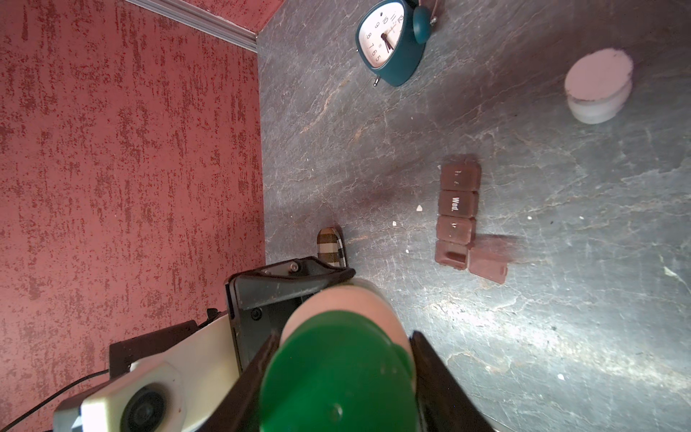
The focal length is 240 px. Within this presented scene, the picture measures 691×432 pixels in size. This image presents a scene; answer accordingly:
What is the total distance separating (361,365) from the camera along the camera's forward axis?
6.2cm

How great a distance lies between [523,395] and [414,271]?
167 millimetres

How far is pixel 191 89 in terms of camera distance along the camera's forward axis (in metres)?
0.65

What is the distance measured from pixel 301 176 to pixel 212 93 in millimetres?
382

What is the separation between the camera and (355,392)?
61 millimetres

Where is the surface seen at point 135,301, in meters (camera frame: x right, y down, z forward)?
(-0.487, 0.203, 0.573)

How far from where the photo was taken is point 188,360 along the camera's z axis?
14.1 centimetres

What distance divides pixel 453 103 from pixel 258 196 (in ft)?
2.06

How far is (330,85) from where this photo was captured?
47.6cm

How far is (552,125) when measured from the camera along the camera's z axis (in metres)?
0.24

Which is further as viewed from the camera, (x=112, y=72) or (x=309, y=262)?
(x=112, y=72)

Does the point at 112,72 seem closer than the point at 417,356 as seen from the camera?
No

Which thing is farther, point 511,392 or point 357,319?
point 511,392

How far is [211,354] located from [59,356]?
62.8cm

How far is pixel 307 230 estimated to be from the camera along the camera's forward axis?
0.55m

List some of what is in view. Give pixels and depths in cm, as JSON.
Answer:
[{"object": "pill box", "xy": [456, 211], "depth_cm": 28.6}, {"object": "green cap", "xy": [336, 377], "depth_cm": 6.2}, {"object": "round white lid", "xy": [598, 86], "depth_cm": 16.3}]

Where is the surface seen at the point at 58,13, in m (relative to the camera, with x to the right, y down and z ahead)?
(-0.582, -0.377, 0.497)

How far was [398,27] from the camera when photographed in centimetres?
31.0
